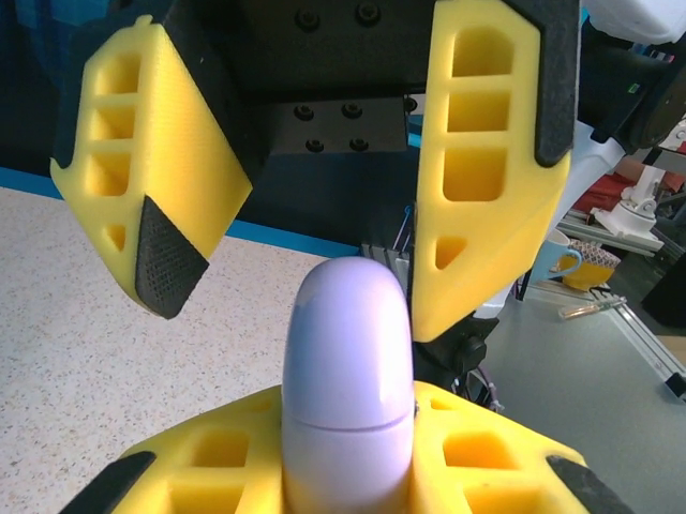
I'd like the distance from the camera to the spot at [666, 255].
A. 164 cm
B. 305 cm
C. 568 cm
B
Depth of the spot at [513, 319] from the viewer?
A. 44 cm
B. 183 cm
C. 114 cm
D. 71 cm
D
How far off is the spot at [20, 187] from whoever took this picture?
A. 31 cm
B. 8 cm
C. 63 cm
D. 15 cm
C
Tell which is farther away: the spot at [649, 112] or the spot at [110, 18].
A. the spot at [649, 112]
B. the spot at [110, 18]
A
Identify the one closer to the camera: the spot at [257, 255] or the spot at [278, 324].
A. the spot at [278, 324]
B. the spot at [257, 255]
A
